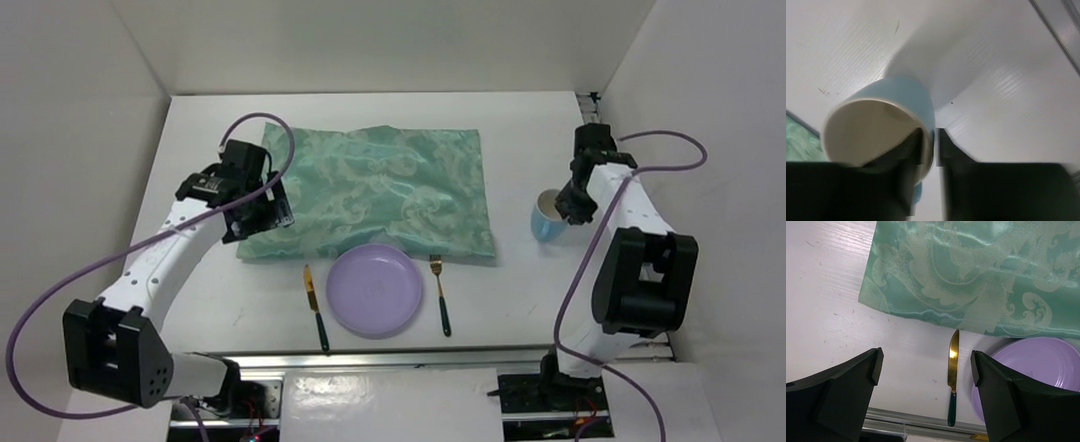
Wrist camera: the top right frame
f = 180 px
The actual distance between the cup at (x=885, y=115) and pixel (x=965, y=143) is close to 11.5 cm.
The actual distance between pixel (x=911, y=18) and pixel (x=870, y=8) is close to 4.3 cm.
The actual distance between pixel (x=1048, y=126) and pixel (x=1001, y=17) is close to 15.3 cm.
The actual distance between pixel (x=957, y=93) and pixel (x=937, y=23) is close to 8.1 cm.
